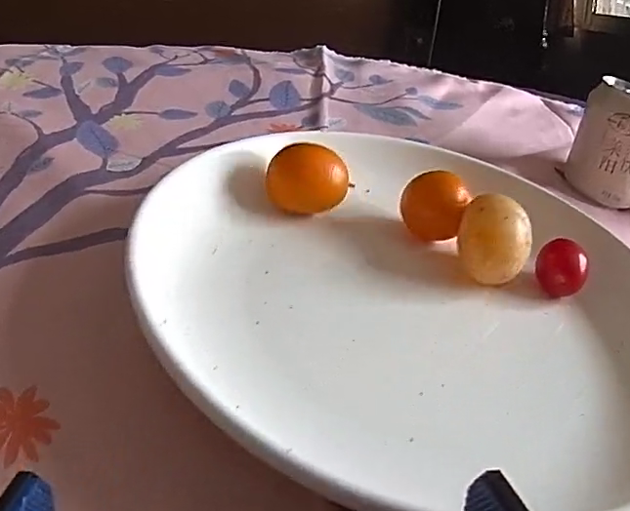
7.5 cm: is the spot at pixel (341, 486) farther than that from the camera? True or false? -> true
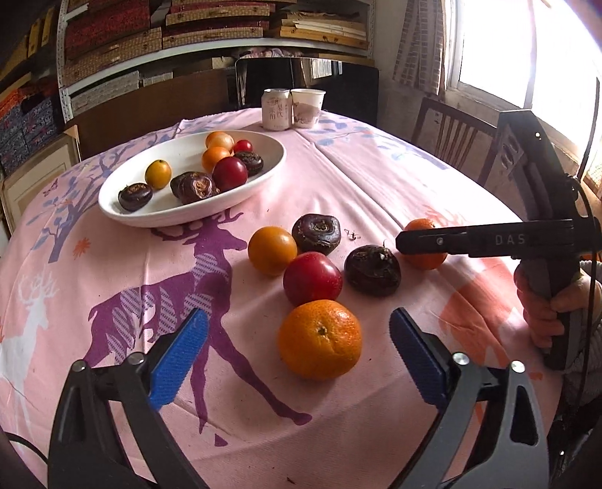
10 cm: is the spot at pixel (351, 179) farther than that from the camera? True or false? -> true
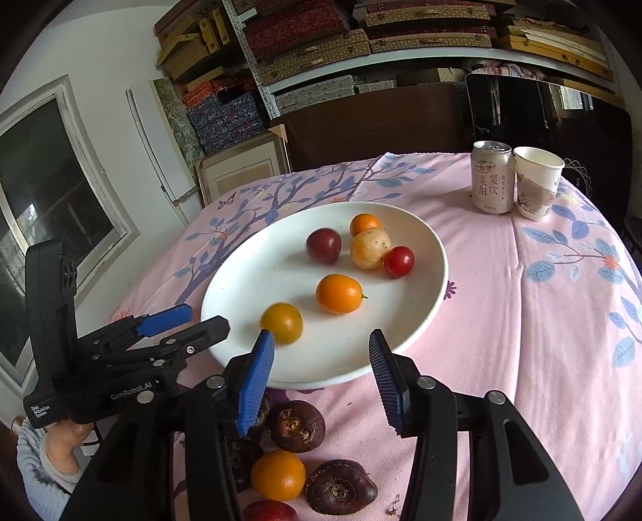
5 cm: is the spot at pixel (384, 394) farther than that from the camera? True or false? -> true
